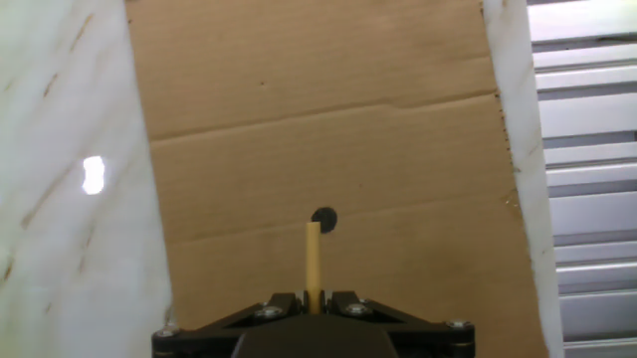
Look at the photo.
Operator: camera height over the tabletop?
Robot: 37.3 cm
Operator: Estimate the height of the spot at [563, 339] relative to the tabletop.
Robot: 0.0 cm
